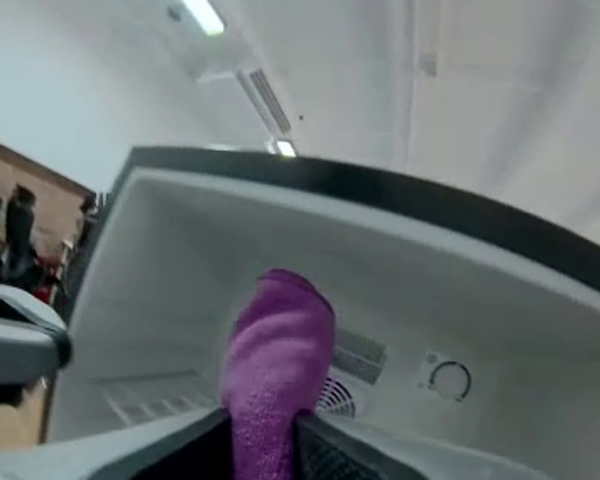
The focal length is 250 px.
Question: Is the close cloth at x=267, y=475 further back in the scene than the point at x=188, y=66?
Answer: No.

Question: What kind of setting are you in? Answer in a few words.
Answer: A large indoor room

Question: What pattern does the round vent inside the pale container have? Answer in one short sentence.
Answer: It has curved, concentric slots.

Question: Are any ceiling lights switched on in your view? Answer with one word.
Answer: Yes

